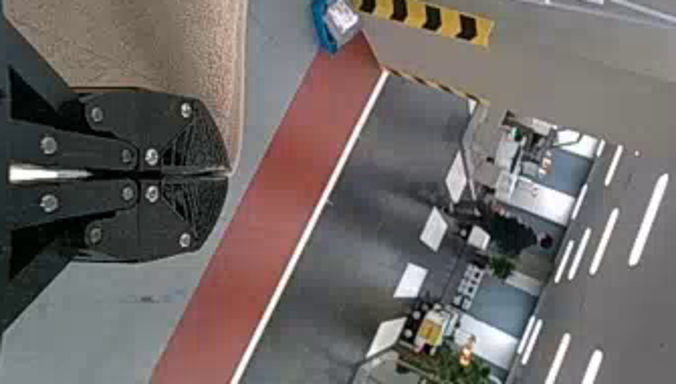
Q1. Which is closer: pixel (658,174), the whitish packet near (344,17)? Answer in a sentence.
A1. The whitish packet near (344,17) is the nearer one.

Q2. Tell me how far into the scene pixel (531,308) sits, measured from the camera. I need it in feet. Tell me briefly.
A2. Around 41.4 ft.

Q3. Identify whichever of pixel (79,290) and pixel (634,374) lies farther from the camera. Tell me briefly.
A3. Probably pixel (634,374).

